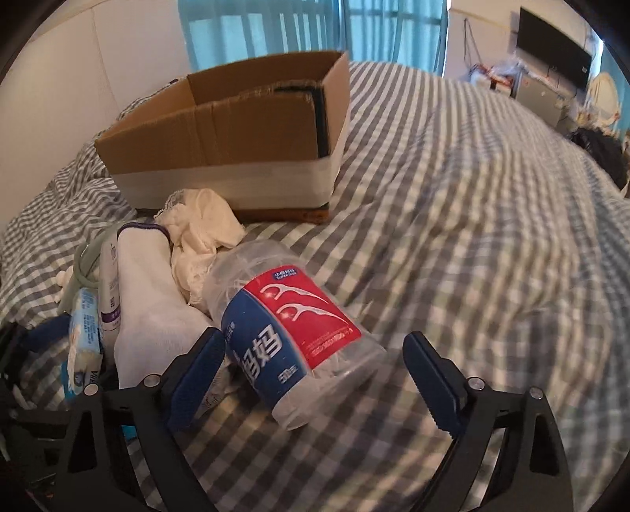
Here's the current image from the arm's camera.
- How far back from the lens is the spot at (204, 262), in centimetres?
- 13.1 centimetres
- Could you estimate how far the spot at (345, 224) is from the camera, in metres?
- 0.187 metres
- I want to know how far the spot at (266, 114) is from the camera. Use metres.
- 0.115 metres
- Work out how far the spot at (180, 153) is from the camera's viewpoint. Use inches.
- 5.4 inches
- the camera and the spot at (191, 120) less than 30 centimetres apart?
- yes
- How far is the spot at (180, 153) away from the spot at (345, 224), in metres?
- 0.135 metres
